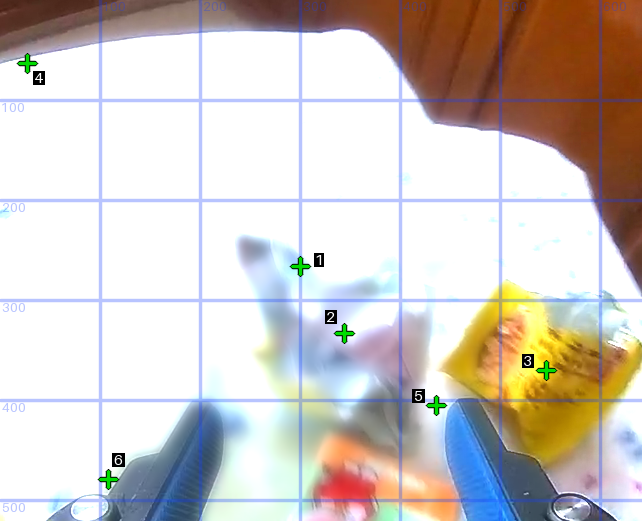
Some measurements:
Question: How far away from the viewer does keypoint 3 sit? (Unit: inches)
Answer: 6.2 inches.

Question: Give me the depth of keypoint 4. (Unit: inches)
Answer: 15.1 inches.

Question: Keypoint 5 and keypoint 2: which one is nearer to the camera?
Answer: Keypoint 2.

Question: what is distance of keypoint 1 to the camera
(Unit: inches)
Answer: 5.7 inches.

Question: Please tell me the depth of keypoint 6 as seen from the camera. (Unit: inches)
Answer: 6.1 inches.

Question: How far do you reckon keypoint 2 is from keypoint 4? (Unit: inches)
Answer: 16.3 inches.

